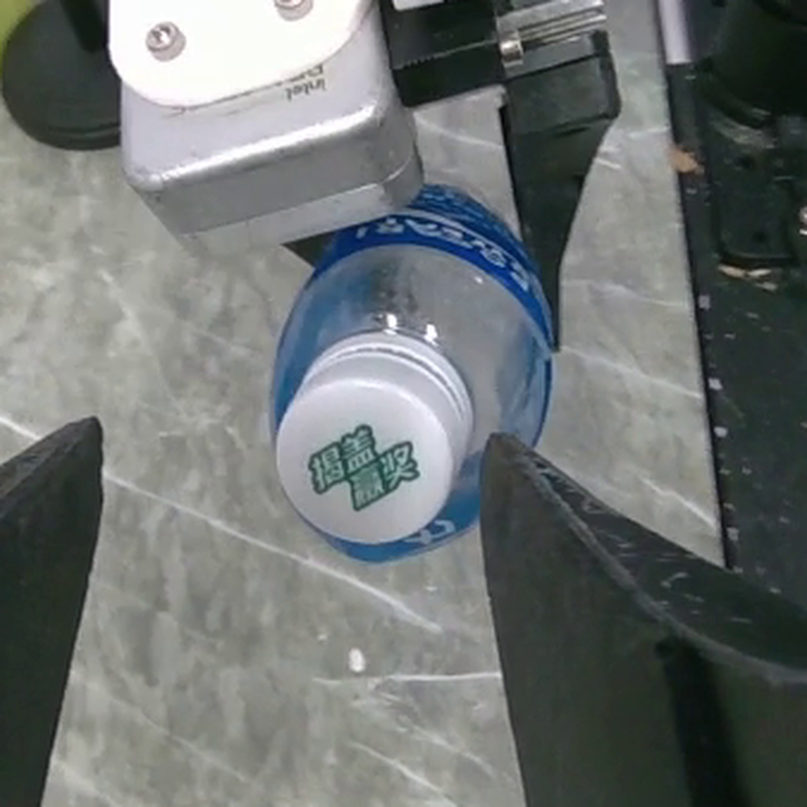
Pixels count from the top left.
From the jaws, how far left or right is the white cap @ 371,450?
Right by 1.3cm.
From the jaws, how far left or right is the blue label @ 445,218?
Right by 2.8cm.
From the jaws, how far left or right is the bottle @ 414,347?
Right by 2.0cm.
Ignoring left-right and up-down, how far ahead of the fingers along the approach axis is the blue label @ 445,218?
5.4cm.
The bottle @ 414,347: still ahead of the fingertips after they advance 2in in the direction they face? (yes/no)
No.
